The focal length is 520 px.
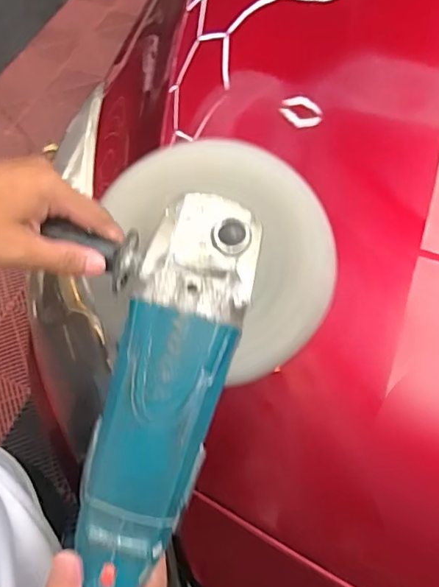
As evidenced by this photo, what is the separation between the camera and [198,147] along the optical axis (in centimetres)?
50.4

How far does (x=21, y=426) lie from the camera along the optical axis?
1.33m

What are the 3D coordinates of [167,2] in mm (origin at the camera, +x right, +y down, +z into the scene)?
(-69, -369, 679)

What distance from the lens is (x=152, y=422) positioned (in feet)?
1.17

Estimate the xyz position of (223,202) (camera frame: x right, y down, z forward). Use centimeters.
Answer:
(0.2, -6.9, 40.7)

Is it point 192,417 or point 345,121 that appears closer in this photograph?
point 192,417

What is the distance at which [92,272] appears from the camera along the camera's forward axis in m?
0.39

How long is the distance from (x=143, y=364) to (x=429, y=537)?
61.3 cm

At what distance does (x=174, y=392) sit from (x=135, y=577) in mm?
124

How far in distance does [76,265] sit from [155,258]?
0.188 ft

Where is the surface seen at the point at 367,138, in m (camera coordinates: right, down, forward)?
(0.146, -0.153, 0.531)

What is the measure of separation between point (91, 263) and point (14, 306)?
1225 mm

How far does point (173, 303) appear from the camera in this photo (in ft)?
1.20

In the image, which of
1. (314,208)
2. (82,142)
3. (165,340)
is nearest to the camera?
(165,340)

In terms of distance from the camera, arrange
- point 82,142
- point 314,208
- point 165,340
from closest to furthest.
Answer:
point 165,340, point 314,208, point 82,142

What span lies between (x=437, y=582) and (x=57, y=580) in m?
0.58

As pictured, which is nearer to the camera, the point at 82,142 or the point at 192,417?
the point at 192,417

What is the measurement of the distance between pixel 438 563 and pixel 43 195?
72.1 cm

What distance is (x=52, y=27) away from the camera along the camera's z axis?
2169 millimetres

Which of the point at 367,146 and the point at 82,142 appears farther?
the point at 82,142

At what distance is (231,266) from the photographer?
0.39m

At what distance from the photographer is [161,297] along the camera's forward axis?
36.6 cm

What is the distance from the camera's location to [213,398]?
37.4cm
